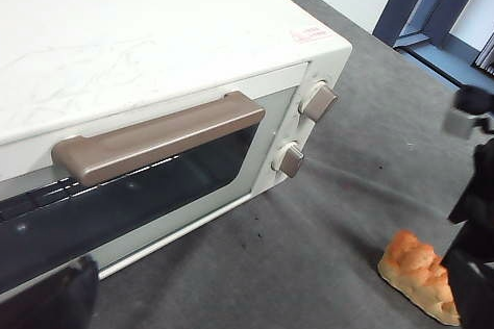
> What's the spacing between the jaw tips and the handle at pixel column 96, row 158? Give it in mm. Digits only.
147
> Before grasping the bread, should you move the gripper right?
yes
